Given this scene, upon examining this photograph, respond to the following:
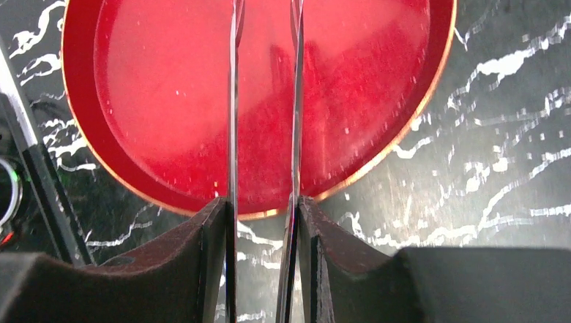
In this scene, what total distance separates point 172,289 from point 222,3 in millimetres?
251

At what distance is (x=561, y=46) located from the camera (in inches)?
8.32

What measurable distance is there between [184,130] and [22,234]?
0.18 m

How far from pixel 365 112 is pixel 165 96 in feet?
0.53

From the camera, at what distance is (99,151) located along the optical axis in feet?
0.80

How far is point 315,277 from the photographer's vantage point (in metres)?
0.08

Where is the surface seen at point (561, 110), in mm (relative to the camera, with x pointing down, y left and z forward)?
(-33, -177, 207)

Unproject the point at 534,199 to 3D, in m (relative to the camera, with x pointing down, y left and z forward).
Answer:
(0.025, -0.158, 0.203)

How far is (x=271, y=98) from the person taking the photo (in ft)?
0.79

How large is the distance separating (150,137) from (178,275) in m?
0.21

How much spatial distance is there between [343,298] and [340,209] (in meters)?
0.18

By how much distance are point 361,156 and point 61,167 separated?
259 millimetres

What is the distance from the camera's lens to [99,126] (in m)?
0.26

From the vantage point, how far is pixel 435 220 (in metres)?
0.21

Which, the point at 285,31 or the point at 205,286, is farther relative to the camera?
the point at 285,31

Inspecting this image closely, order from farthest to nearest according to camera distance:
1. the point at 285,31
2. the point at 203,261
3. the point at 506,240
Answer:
the point at 285,31, the point at 506,240, the point at 203,261

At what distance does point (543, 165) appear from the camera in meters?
0.20

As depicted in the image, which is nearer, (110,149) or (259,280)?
(259,280)

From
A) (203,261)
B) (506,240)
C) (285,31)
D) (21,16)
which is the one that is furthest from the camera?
(21,16)

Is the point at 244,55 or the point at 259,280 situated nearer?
the point at 259,280

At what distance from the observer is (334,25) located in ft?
0.79

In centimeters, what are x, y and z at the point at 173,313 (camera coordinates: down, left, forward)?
(3.4, 2.5, 6.9)

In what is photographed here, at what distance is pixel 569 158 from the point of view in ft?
0.66
